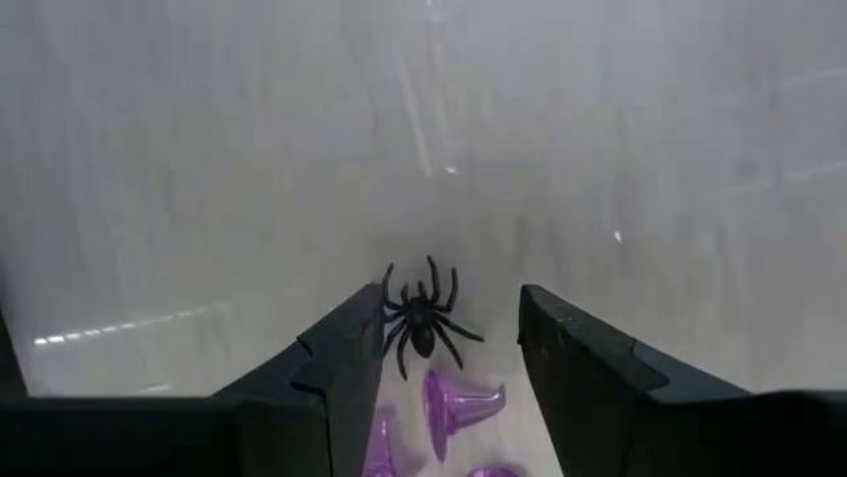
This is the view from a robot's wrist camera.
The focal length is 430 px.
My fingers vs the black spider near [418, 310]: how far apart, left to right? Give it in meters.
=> 0.011 meters left
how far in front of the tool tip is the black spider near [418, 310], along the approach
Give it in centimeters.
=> 0.8 centimeters
